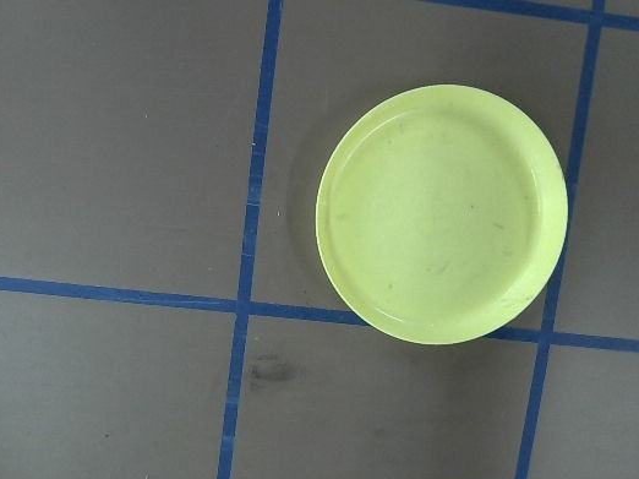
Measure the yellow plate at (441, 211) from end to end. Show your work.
Physical span ≈ 18.4 cm
Edges: (441, 86), (441, 343)
Span in the image = 343 - 86 = 257 px
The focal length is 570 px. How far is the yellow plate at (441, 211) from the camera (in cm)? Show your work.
Depth = focal length * physical span / span in the image = 570 * 18.4 / 257 = 40.8 cm
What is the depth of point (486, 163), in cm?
41.5
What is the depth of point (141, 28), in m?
0.40
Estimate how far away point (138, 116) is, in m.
0.40
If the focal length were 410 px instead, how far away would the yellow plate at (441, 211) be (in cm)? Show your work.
Depth = focal length * physical span / span in the image = 410 * 18.4 / 257 = 29.4 cm
